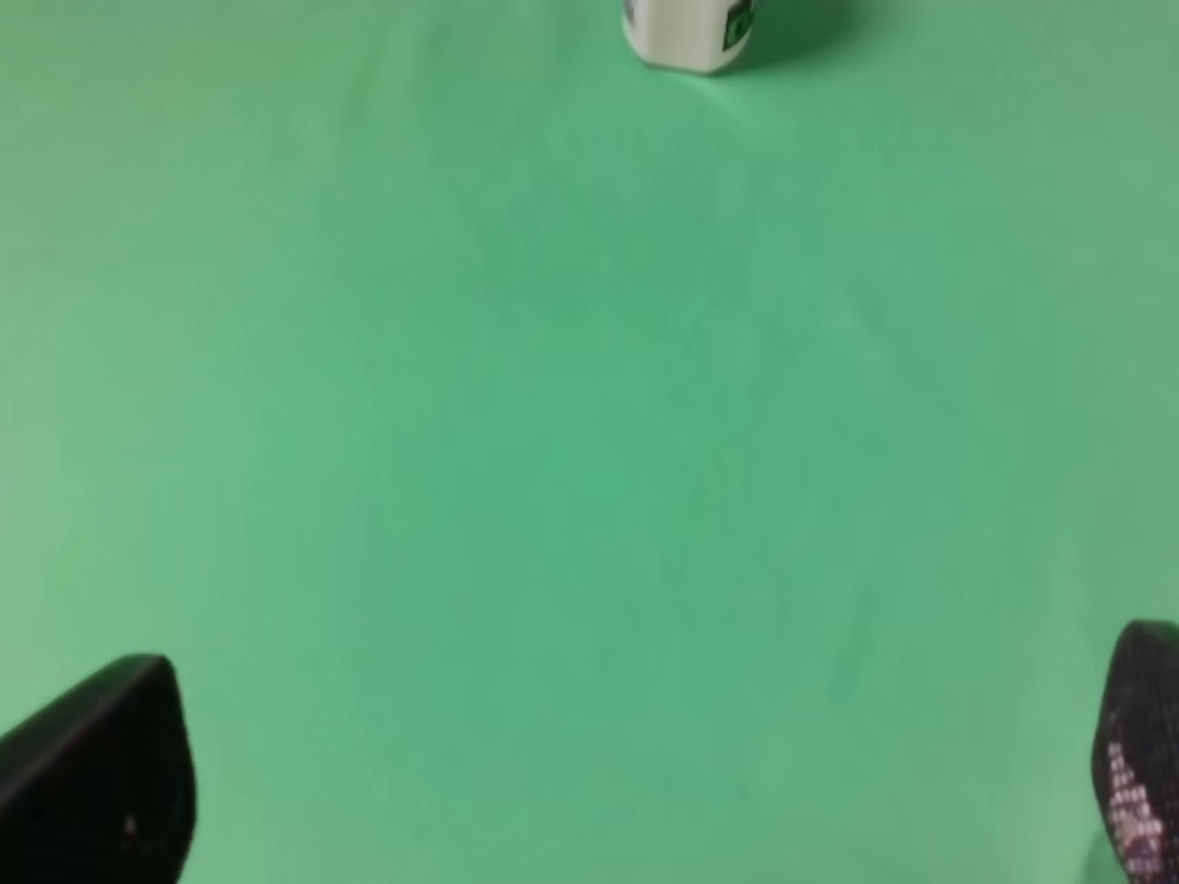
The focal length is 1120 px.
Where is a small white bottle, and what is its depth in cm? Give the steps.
Position in the image: (689, 35)
Endpoints: (627, 36), (748, 36)
Size in pixels = 748 − 627 = 121 px
True size ≈ 5.3 cm
Distance = focal length × true size / size in pixels = 1120 × 5.3 / 121 = 49.1 cm
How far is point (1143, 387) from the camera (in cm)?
44.3
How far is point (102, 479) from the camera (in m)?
0.429
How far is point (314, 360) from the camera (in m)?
0.449
